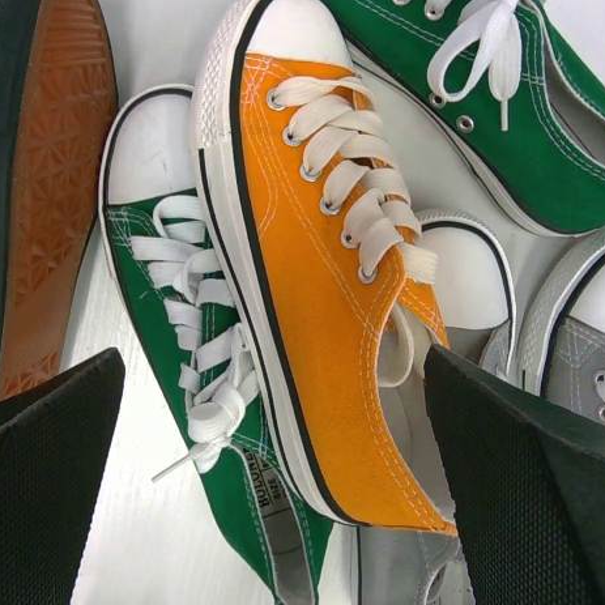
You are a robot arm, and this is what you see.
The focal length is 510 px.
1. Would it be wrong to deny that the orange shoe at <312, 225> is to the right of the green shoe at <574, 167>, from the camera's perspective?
No
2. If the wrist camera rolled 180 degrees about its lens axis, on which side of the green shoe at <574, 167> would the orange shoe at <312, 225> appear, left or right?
Right
